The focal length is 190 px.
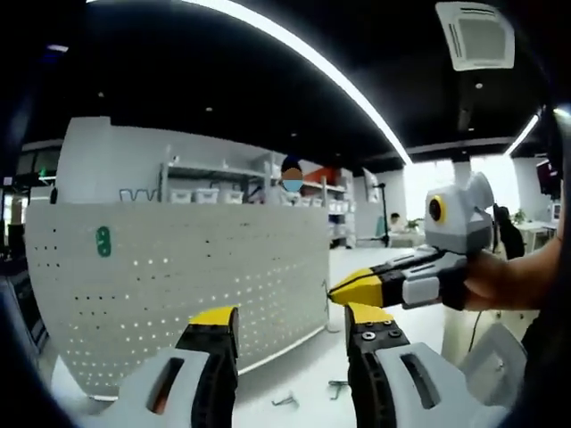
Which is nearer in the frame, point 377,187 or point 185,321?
point 185,321

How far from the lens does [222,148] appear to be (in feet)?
9.438

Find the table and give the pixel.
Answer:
(293,366)

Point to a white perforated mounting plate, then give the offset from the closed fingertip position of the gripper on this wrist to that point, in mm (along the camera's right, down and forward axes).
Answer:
[178, 285], offset (-176, 59, 132)

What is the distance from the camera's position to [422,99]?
221.3 cm

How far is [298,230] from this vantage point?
452mm

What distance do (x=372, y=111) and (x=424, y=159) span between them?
3347 millimetres

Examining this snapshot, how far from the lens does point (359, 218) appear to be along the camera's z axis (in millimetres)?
5078

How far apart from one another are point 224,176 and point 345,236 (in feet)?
9.422

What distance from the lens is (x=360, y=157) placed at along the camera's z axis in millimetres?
4644

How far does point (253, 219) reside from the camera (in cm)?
36.6

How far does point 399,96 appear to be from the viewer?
7.487 ft

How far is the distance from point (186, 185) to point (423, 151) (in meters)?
5.324

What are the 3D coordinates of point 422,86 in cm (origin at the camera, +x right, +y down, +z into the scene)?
(214.5, -210.9, 191.3)

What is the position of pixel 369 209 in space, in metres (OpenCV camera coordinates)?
(2.244, -0.225, 4.942)

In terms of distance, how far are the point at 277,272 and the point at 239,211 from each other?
0.157 m

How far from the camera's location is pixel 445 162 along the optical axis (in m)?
3.868

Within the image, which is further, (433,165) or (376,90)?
(433,165)
